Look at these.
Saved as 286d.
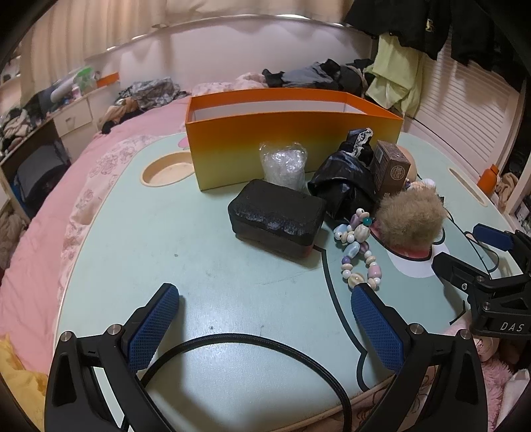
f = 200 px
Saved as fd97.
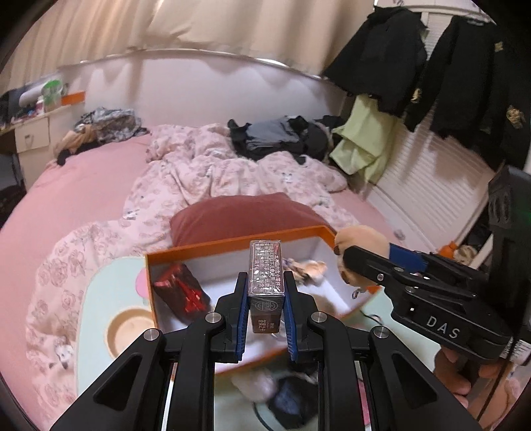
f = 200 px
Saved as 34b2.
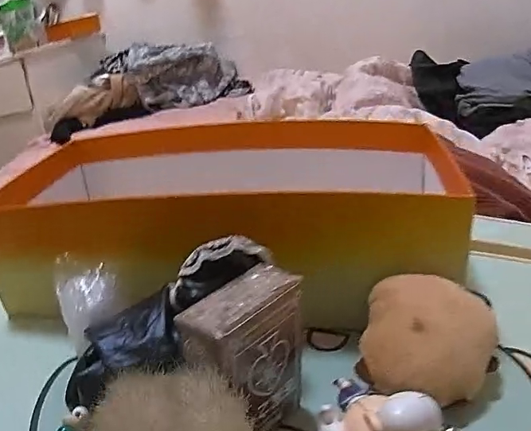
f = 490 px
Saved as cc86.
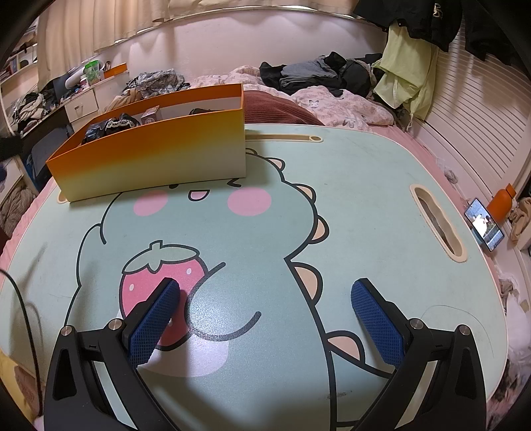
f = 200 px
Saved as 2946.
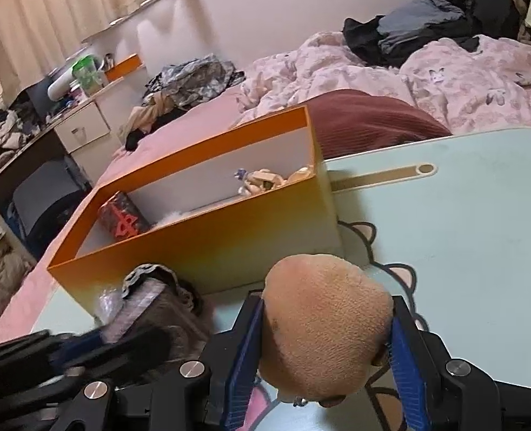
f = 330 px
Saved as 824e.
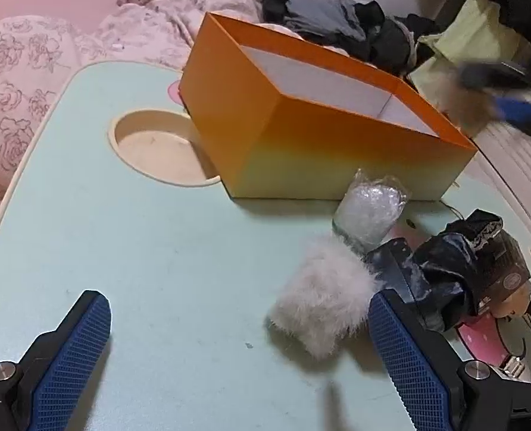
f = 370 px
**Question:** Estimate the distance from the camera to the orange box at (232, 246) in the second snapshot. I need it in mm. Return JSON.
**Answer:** {"answer_mm": 224}

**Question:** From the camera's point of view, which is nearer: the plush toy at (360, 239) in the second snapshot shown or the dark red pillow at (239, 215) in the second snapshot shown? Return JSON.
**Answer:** {"answer": "plush toy"}

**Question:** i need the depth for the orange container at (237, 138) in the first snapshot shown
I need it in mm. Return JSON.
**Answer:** {"answer_mm": 153}

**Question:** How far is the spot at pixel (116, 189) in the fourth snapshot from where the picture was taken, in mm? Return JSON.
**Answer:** {"answer_mm": 171}

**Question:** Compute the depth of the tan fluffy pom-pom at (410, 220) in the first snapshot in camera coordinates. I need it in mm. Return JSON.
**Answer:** {"answer_mm": 116}

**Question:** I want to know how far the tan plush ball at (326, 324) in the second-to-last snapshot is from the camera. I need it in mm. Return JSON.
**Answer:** {"answer_mm": 99}

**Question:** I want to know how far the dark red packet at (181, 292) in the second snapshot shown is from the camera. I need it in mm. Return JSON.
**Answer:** {"answer_mm": 175}

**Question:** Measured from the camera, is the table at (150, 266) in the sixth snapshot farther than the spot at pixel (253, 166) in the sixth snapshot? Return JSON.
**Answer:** {"answer": false}

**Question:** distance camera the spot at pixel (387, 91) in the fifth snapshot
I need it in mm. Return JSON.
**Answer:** {"answer_mm": 590}

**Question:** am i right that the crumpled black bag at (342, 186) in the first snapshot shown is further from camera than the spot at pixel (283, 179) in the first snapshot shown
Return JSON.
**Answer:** {"answer": false}

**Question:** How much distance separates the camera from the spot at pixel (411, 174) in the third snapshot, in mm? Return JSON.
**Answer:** {"answer_mm": 302}

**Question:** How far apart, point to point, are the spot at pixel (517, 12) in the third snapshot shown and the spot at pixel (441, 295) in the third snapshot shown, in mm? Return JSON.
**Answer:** {"answer_mm": 1333}

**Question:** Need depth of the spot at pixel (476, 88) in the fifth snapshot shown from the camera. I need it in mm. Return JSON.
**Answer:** {"answer_mm": 544}

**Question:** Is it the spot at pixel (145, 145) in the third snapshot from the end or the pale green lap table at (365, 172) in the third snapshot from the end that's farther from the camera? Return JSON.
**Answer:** {"answer": "pale green lap table at (365, 172) in the third snapshot from the end"}

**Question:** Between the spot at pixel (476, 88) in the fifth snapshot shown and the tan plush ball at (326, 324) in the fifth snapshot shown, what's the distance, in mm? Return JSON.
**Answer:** {"answer_mm": 670}

